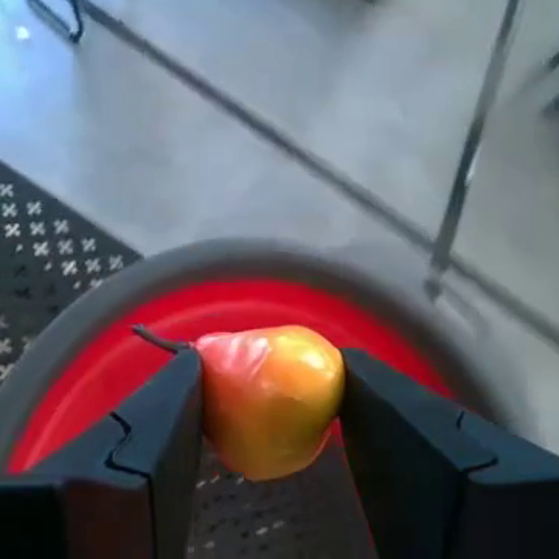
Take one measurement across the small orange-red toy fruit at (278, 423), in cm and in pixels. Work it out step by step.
Actual size: about 2.7 cm
Opposite edges: (262, 330), (288, 474)
Apparent size = sqrt((288 - 262)^2 + (474 - 330)^2) = 146 px
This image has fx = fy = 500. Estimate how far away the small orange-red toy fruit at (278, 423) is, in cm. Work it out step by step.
Depth = focal length * actual size / apparent size = 500 * 2.7 / 146 = 9.2 cm
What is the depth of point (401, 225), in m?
1.94
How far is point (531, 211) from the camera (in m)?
2.34
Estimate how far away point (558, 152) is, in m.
2.70
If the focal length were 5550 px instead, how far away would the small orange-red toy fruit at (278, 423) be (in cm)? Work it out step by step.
Depth = focal length * actual size / apparent size = 5550 * 2.7 / 146 = 102.6 cm
